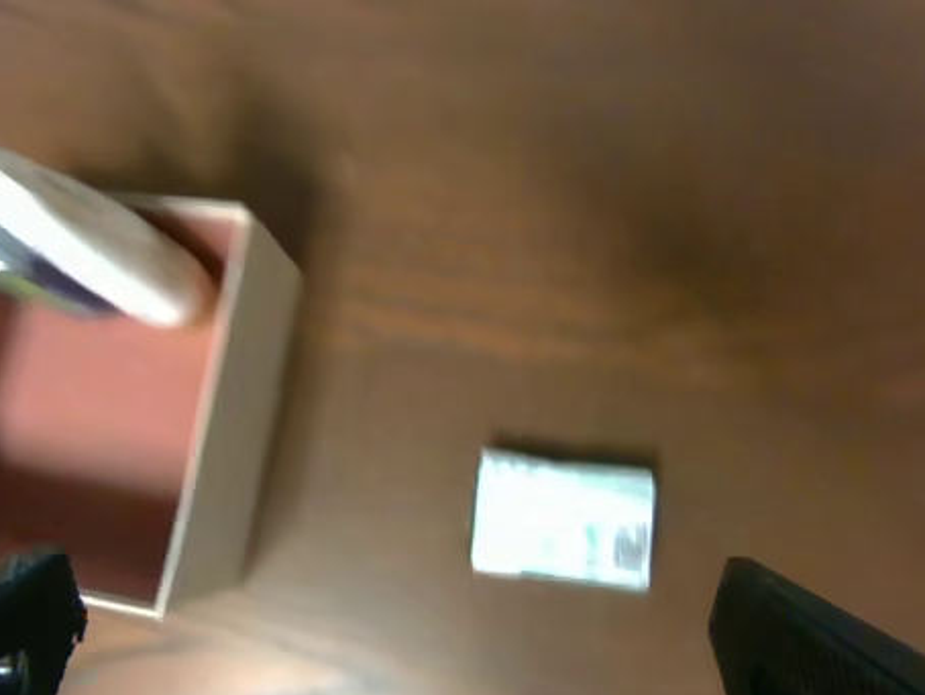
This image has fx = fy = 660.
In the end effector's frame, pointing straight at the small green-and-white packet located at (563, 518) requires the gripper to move down.
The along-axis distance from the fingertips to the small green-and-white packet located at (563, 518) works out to 19.4cm.
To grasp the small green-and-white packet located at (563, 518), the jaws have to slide right.
